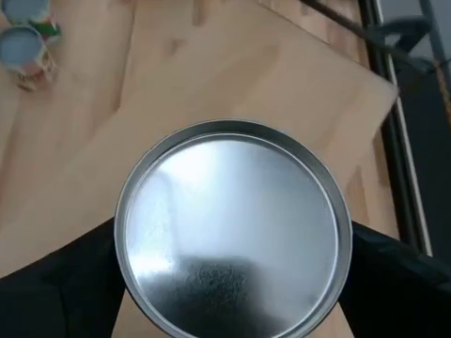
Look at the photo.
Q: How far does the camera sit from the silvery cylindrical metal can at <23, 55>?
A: Around 0.387 m.
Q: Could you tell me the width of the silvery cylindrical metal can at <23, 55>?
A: It's about 0.056 m across.
